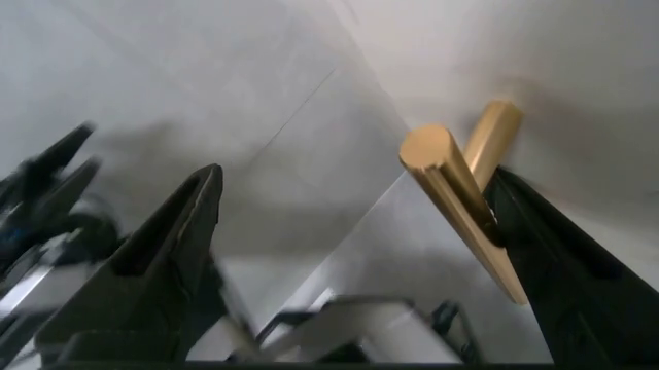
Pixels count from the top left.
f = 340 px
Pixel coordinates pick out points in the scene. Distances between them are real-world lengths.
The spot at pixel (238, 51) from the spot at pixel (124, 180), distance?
about 28.8 cm
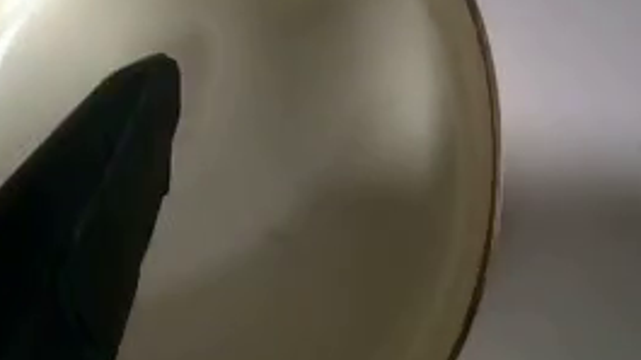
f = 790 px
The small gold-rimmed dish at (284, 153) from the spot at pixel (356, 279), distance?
about 3.1 cm
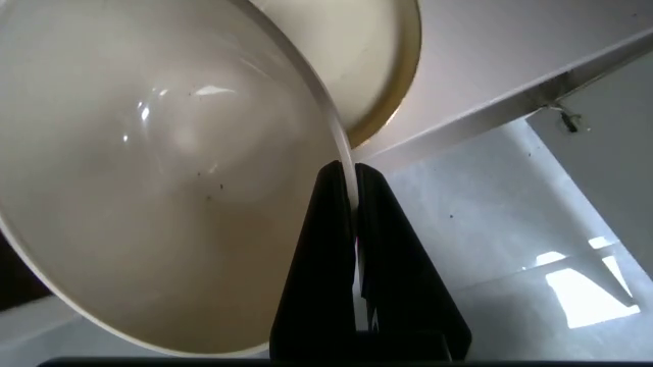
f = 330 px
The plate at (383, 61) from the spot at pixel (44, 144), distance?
about 20.4 cm
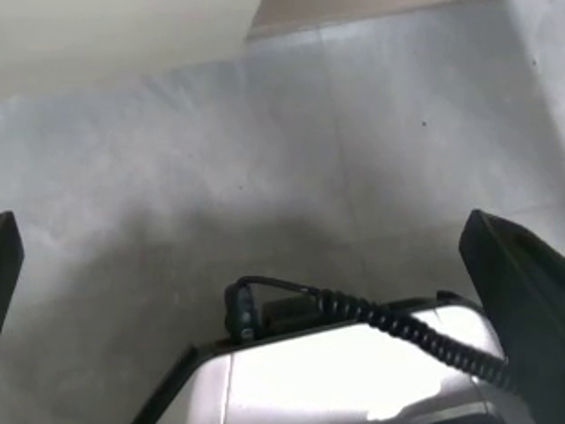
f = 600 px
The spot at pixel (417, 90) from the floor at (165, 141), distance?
about 30.7 cm
